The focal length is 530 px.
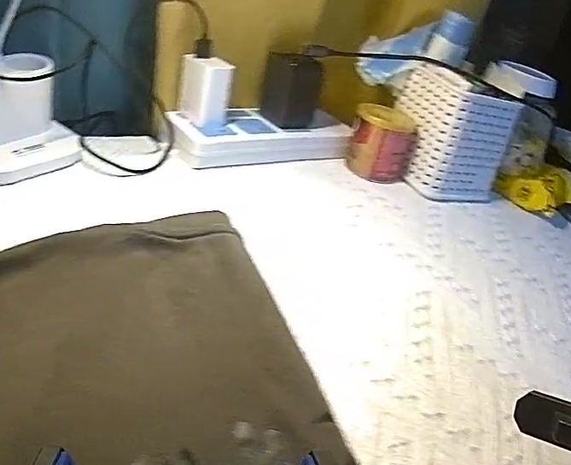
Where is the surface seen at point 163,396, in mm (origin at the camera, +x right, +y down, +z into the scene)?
(-51, 69, 209)

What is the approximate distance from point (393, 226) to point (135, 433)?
298 millimetres

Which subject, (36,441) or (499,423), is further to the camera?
(499,423)

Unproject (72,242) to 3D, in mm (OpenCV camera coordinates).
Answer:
(-113, 3, 266)

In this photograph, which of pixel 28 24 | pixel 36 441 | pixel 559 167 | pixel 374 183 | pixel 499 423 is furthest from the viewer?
pixel 559 167

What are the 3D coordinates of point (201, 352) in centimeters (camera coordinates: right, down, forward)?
(-3.8, 5.5, 23.5)

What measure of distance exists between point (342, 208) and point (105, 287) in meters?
0.233

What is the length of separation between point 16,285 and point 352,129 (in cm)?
37.8

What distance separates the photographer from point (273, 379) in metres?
0.232

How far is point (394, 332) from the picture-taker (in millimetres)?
320

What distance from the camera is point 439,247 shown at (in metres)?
0.427

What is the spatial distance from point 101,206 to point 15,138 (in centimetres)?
10.3

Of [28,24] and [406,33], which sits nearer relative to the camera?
[28,24]

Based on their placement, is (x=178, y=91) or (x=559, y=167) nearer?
(x=178, y=91)

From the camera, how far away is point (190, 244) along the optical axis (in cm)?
28.9

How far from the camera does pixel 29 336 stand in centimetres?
21.1

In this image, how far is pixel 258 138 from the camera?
1.466ft

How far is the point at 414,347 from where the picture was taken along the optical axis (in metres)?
0.314

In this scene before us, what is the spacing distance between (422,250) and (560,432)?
231 mm

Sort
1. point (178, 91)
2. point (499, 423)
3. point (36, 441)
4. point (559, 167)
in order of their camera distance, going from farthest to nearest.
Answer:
1. point (559, 167)
2. point (178, 91)
3. point (499, 423)
4. point (36, 441)

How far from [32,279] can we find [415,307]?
0.241 m

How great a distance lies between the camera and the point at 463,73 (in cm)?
46.2

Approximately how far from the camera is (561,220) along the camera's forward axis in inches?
22.17
